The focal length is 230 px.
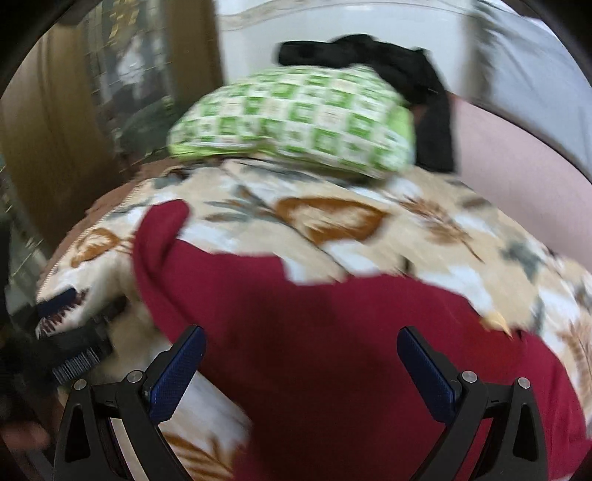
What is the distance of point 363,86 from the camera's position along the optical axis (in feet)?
0.93

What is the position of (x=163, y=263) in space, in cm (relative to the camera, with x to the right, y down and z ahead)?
(-17.4, 0.1, 26.0)

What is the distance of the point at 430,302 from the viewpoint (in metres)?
0.20

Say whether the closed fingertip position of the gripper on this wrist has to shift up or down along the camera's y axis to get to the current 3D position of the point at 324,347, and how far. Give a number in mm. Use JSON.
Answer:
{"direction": "down", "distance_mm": 33}

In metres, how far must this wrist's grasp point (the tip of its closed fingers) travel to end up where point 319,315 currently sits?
0.07

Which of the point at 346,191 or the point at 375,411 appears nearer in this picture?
the point at 375,411

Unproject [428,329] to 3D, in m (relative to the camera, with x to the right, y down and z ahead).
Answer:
(0.120, 0.062, 0.179)

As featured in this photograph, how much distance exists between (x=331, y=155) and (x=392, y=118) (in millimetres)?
173

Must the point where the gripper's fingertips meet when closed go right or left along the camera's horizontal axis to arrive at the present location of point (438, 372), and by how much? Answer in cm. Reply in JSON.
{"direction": "right", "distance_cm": 5.3}

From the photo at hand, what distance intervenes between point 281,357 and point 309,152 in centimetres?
29.9

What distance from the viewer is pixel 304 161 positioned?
35.9cm

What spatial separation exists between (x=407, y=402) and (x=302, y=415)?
0.276 feet

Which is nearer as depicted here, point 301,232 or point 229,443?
point 229,443

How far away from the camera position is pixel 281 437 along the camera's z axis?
0.13 m

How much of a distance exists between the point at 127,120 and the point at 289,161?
29.20 inches

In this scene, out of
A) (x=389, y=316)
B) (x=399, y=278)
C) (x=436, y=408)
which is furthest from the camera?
(x=399, y=278)

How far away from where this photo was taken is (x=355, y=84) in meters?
0.28

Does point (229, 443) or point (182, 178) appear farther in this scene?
point (182, 178)

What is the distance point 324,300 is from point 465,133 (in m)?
0.40

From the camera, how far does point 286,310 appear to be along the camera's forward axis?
0.19m

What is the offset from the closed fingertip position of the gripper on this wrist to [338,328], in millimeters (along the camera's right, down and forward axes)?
(35, 21, 62)

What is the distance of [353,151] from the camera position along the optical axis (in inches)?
11.77

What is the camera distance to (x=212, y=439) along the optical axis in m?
0.14

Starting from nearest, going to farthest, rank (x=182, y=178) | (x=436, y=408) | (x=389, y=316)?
(x=436, y=408), (x=389, y=316), (x=182, y=178)

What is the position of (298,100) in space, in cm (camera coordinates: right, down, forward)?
(0.1, -25.8, 29.8)

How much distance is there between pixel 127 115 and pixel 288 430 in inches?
39.66

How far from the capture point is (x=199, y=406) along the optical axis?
156 mm
